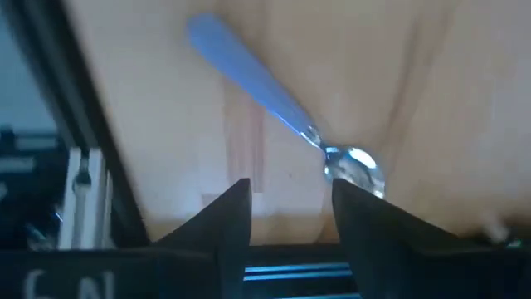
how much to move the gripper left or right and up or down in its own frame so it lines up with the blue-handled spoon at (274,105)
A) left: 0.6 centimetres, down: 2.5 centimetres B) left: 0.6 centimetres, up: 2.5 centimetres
B)

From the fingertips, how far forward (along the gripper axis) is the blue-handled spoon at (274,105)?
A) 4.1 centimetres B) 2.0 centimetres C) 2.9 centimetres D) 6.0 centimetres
D)

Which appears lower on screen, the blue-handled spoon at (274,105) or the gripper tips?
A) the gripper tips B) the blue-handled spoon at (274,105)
A)

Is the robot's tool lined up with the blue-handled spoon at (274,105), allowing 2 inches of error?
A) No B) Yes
B)

